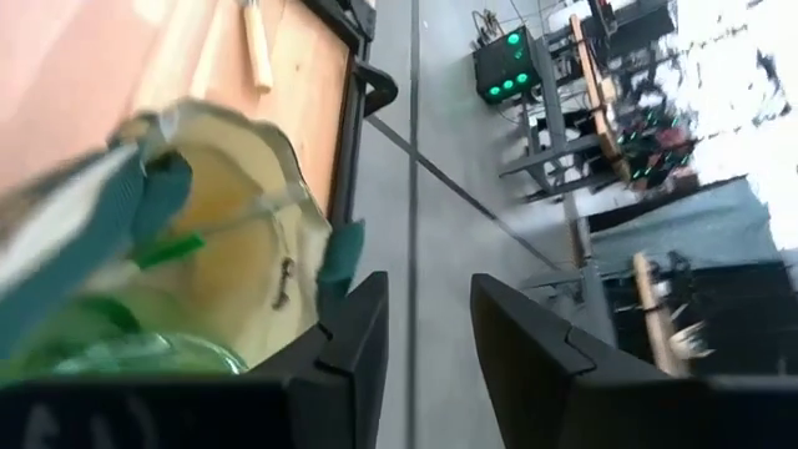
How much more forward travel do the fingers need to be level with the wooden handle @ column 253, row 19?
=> 341 millimeters
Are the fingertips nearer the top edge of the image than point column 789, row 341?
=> Yes
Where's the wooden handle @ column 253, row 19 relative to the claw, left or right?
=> Left
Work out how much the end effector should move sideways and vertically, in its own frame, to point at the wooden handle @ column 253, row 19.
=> Left: 152 millimeters, up: 105 millimeters
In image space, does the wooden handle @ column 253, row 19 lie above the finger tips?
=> Yes
